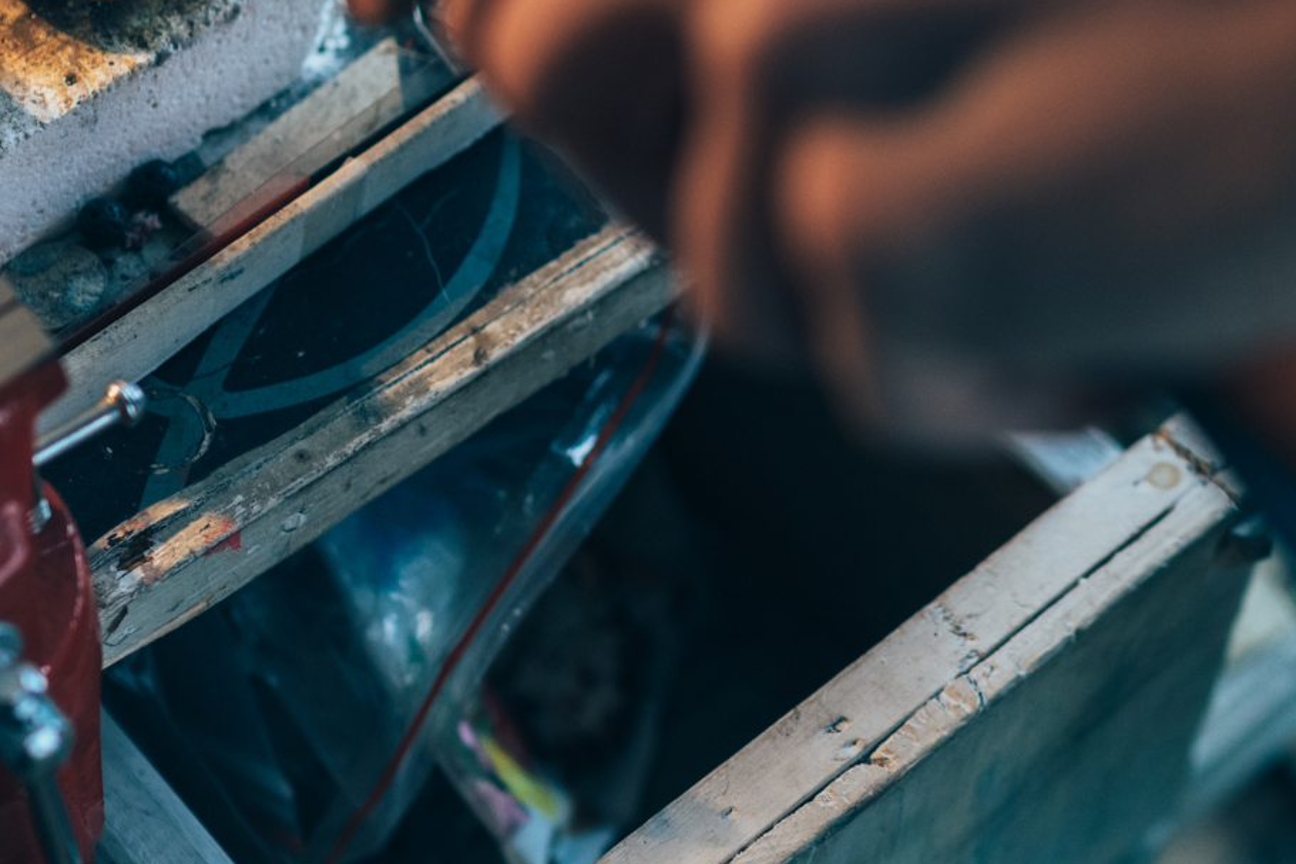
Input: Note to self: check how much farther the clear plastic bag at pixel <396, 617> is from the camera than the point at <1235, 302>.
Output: 25.7 cm
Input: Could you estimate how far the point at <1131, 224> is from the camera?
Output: 36.9 cm
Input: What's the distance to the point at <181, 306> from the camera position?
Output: 57.5 cm
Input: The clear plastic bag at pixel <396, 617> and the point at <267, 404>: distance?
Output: 7.7 cm
